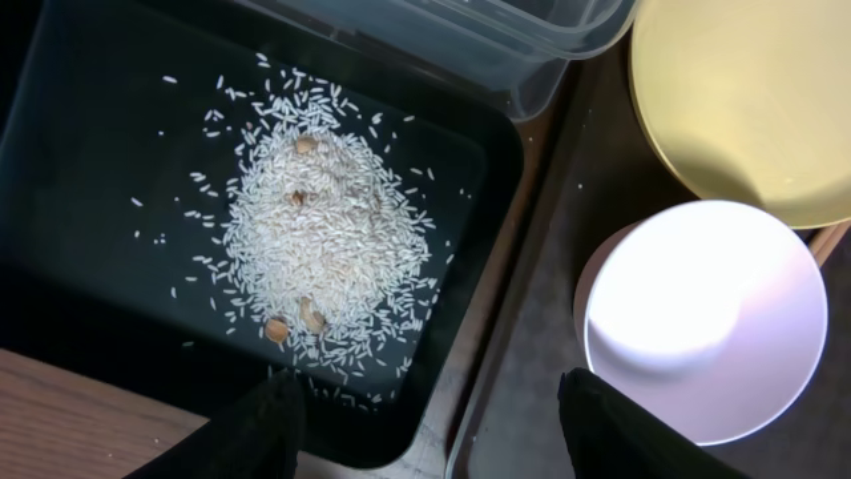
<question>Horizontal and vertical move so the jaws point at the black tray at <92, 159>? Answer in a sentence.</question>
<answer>Depth aside, aligning with the black tray at <92, 159> needs a move of 181 millimeters to the left and 10 millimeters up.</answer>
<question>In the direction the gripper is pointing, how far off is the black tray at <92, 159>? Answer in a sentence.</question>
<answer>In the gripper's forward direction, the gap from the tips to the black tray at <92, 159> measures 156 millimeters.</answer>
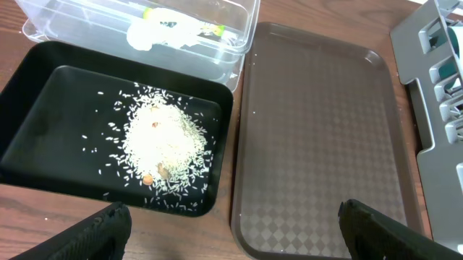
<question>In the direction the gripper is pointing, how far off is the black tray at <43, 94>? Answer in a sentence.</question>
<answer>In the gripper's forward direction, the gap from the tips to the black tray measures 237 millimeters.</answer>
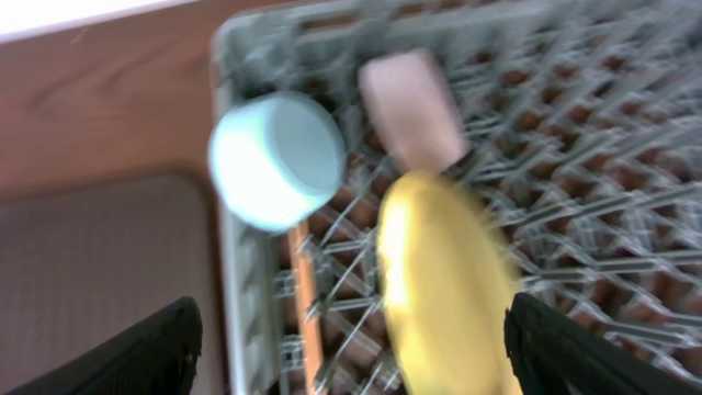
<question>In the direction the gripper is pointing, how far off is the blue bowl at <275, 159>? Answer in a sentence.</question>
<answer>In the gripper's forward direction, the gap from the tips to the blue bowl at <275, 159> measures 185 millimeters.</answer>
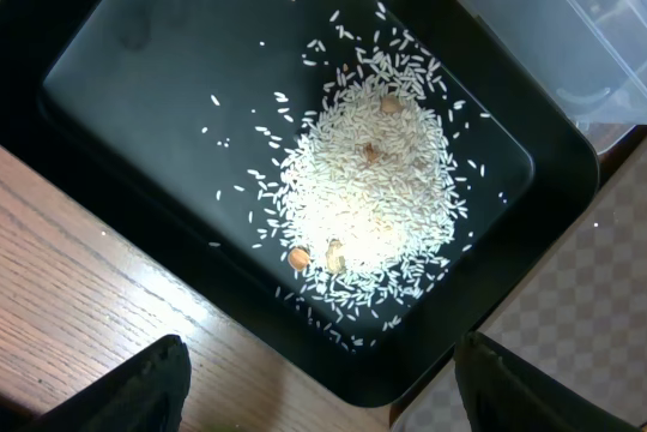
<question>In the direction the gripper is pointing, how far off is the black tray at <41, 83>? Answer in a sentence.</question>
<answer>In the gripper's forward direction, the gap from the tips to the black tray at <41, 83> measures 148 millimeters.</answer>
